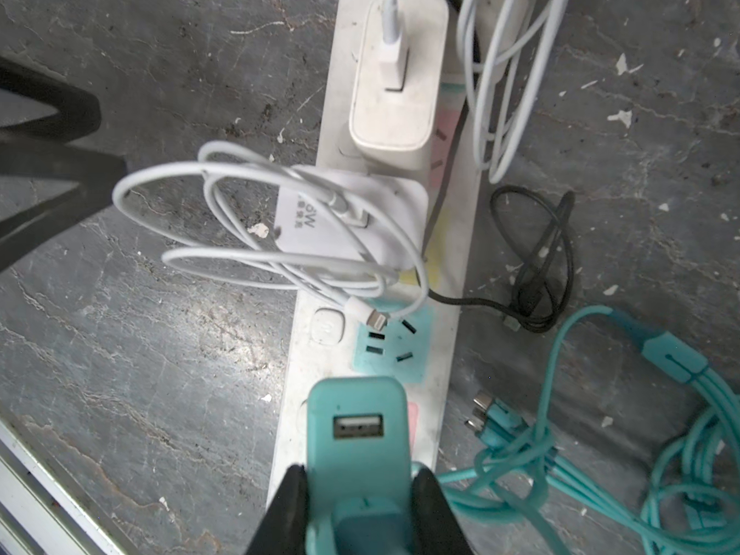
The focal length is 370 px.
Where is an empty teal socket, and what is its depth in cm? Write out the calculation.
Location: (393, 343)
Edges: (357, 335), (428, 347)
Size in pixels = sqrt((428 - 357)**2 + (347 - 335)**2) = 72 px
Physical size ~ 3.4 cm
Depth = focal length * physical size / size in pixels = 370 * 3.4 / 72 = 17.5 cm
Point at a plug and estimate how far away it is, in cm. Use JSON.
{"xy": [355, 439], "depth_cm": 9.0}
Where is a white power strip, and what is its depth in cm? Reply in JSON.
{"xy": [309, 369], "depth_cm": 17.9}
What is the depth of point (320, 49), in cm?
20.7
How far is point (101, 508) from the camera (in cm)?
23.0
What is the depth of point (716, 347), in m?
0.178
